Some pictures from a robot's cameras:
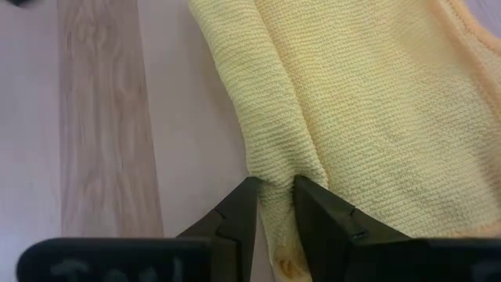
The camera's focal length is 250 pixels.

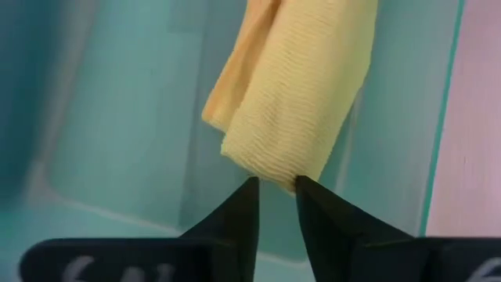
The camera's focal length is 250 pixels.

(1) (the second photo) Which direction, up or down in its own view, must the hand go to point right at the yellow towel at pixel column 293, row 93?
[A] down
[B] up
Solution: [B] up
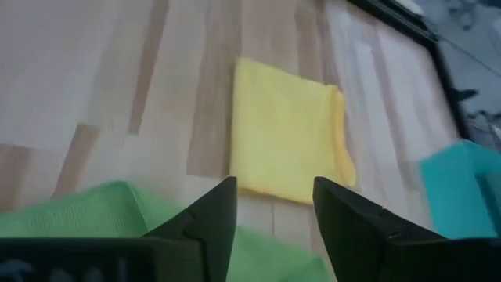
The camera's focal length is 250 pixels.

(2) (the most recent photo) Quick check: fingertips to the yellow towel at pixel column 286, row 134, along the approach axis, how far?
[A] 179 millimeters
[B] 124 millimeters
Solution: [A] 179 millimeters
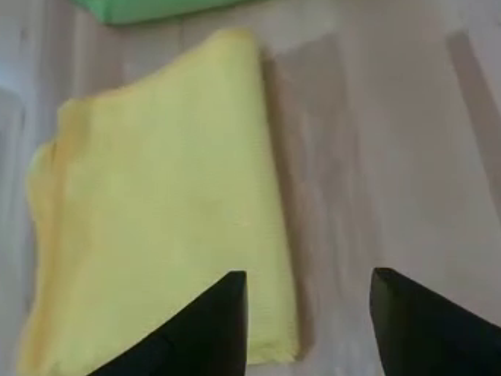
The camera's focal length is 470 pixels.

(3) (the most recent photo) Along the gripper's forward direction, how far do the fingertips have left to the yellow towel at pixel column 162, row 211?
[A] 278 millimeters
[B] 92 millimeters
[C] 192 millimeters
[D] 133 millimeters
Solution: [D] 133 millimeters
